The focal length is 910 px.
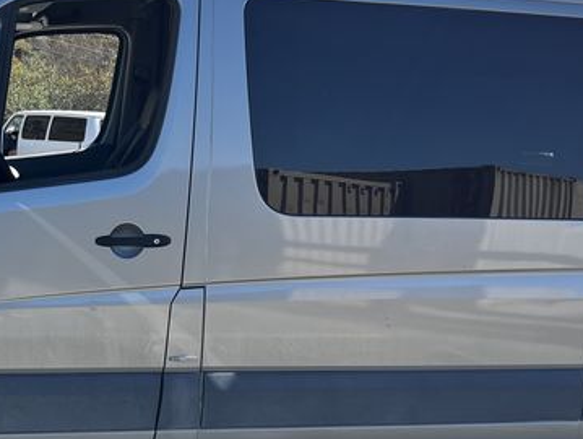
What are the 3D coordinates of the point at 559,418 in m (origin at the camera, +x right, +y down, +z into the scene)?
(1.09, 0.81, 3.79)

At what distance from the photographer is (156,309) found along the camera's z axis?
10.8 feet

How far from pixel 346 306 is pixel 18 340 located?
3.99ft

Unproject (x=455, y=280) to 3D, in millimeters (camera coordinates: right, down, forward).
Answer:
(634, 235, 3571)

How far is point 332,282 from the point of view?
3.44 metres

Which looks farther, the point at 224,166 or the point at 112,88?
the point at 112,88

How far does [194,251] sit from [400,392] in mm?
1011

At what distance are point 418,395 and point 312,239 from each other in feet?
2.55

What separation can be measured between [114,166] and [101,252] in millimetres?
329

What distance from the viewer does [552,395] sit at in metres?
3.77

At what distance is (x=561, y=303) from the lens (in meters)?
3.70

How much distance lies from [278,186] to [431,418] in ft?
3.71

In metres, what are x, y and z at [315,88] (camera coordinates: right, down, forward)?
(0.09, -0.49, 3.43)

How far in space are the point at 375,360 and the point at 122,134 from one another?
1.31 metres

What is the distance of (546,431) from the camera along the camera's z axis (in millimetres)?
3789

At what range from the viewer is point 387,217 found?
3.47 metres

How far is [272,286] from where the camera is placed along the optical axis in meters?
3.38

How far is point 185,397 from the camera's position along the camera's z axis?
11.1ft

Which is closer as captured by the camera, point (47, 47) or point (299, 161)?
point (299, 161)

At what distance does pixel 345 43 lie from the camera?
3473 mm
